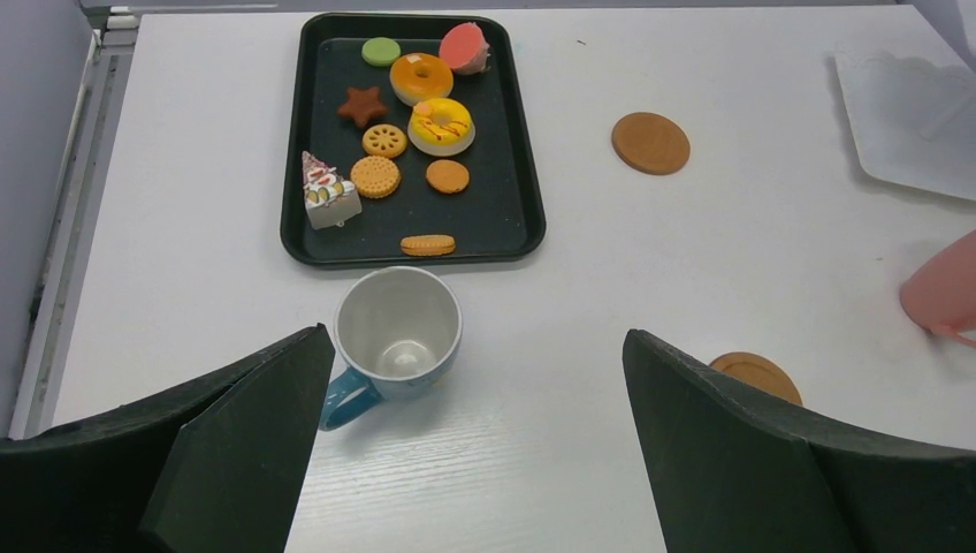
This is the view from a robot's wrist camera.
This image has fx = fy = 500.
Where the black tray seen at 493,218 currently is, that's where the blue cup seen at 397,313 should go; what's the move in the camera's left/right, up/down and forward/back directions?

7.2 cm right; 8.7 cm up; 11.7 cm forward

Looking through the camera, how would the black tray seen at 493,218 have to move, left/right, up/down and forward/back, to end up at the small pastry seen at 421,77?

7.7 cm left; 15.8 cm up; 4.3 cm forward

Is the small pastry too wide to fit between gripper fingers opened all the way to 9 cm?

no

